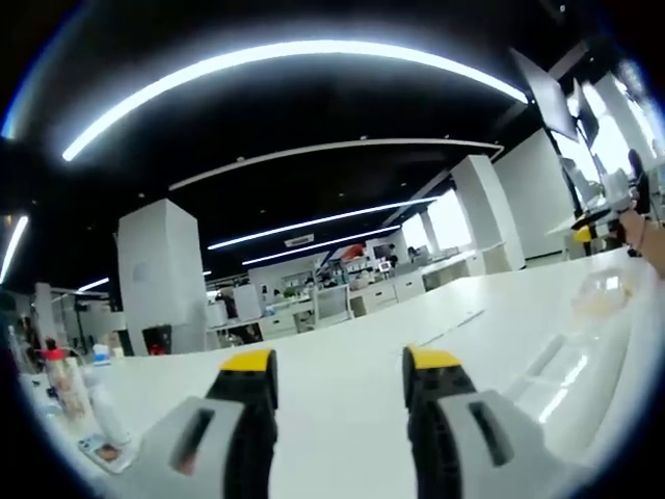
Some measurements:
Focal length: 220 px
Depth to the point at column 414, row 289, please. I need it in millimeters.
About 2552 millimeters from the camera.
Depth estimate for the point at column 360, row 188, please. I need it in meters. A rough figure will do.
Its depth is about 4.15 meters.
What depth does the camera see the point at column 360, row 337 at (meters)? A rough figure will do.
Roughly 0.69 meters from the viewpoint.
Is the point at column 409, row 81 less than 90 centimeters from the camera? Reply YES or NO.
NO
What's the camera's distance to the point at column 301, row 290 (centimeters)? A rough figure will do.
Estimated at 498 centimeters.
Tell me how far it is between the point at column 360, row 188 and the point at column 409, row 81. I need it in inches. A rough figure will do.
I get 97 inches.
